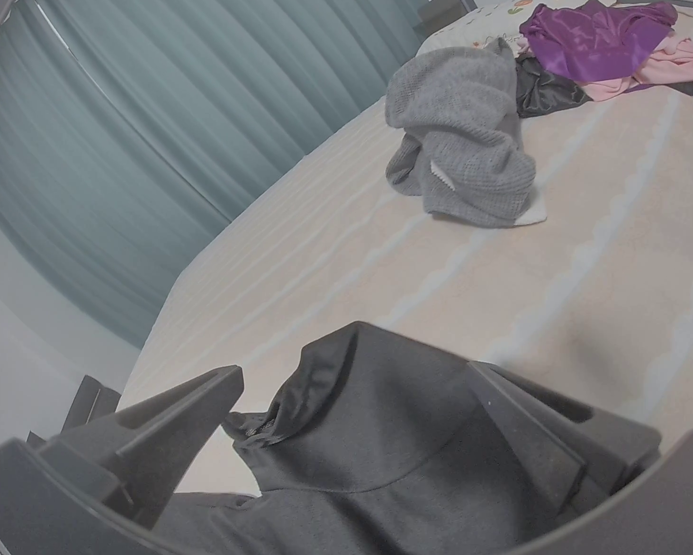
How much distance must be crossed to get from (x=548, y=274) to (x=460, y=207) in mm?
84

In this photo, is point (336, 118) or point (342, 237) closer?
point (342, 237)

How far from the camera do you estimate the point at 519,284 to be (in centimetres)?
14.2

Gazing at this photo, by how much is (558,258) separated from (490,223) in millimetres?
58

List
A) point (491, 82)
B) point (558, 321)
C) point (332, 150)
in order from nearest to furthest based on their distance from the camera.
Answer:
point (558, 321) → point (491, 82) → point (332, 150)

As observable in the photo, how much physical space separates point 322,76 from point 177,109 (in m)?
0.782

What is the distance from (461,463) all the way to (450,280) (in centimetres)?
12.2

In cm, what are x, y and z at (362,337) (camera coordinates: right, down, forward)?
(1.2, 4.6, 18.7)

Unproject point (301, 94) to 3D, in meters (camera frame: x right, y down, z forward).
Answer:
(-0.233, -0.926, 1.036)

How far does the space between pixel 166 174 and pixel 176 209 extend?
0.217 m

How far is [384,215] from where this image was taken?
289 mm

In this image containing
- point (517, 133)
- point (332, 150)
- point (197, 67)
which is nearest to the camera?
point (517, 133)

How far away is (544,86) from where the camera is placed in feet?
0.621

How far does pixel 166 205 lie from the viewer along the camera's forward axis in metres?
1.216

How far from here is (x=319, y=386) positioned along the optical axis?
175 millimetres

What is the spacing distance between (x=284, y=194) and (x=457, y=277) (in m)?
0.643

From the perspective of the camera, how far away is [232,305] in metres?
0.411

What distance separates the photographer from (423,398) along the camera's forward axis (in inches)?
5.12

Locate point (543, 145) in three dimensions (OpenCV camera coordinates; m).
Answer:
(0.205, -0.129, 0.186)

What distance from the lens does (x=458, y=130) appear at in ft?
0.538

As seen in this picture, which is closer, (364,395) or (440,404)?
(440,404)

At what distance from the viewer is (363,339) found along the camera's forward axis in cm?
18.6

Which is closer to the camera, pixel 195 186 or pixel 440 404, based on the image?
pixel 440 404
